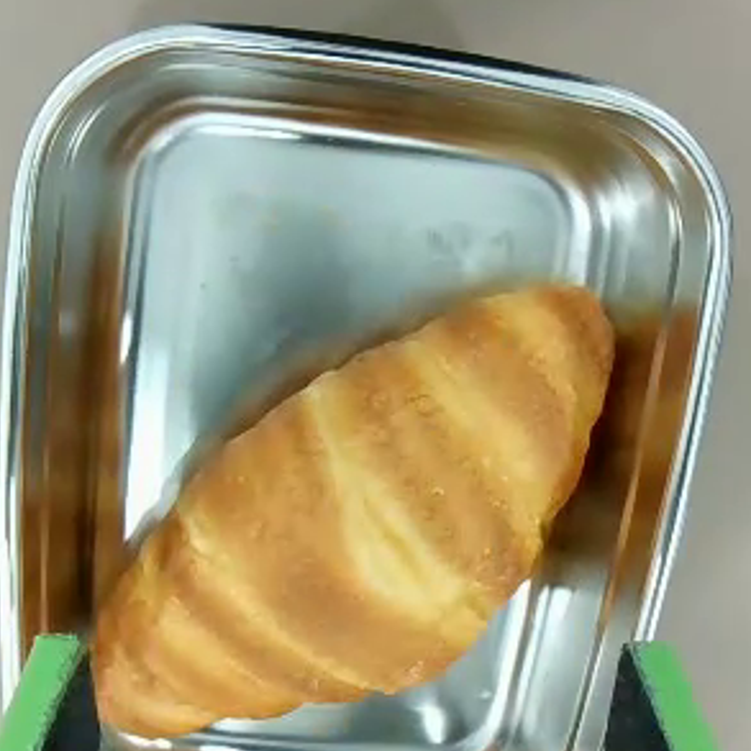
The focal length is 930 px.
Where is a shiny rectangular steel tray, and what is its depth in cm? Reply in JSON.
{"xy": [247, 201], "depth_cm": 20.1}
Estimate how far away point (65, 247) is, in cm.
17.1
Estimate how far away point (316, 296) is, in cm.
20.7
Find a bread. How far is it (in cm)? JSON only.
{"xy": [349, 544], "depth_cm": 17.5}
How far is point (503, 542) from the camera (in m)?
0.181
